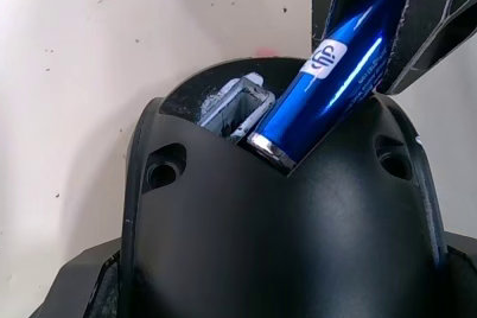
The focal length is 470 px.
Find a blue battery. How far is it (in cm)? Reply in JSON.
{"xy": [344, 68], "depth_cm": 8.7}
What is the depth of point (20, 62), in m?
0.12
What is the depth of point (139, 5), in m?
0.13
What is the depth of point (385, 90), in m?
0.09
